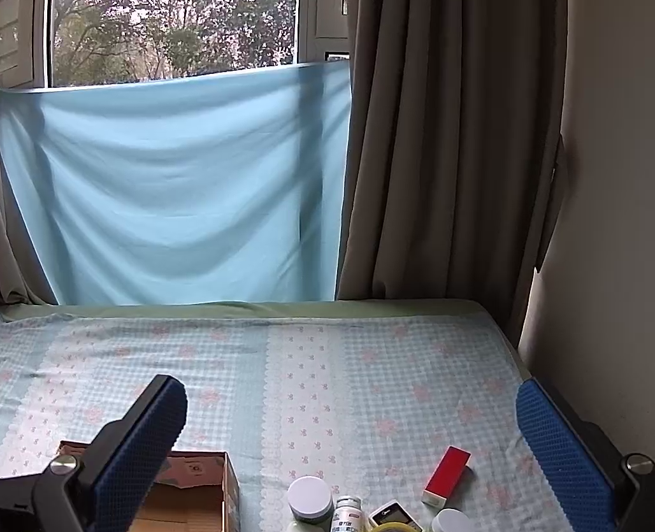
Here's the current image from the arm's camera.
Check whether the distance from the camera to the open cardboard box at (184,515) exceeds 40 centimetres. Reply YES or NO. YES
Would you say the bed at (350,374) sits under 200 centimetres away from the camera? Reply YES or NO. YES
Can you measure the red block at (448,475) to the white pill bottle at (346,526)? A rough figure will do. That's roughly 19 centimetres.
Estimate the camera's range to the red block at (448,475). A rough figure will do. About 55 centimetres from the camera.
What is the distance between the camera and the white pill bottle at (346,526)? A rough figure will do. Somewhere near 48 centimetres.
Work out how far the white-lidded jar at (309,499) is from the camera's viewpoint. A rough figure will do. Somewhere near 52 centimetres.
